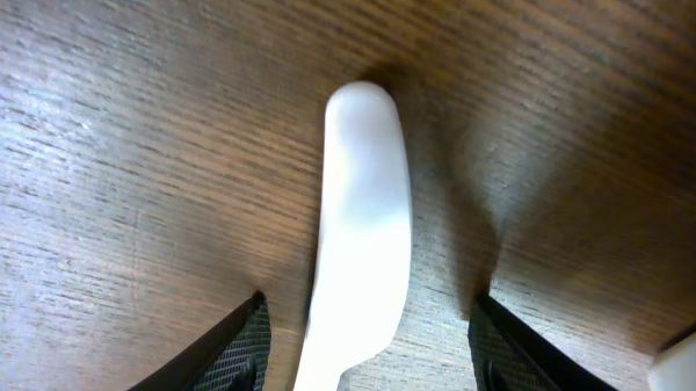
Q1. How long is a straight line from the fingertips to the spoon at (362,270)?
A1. About 2.2 centimeters.

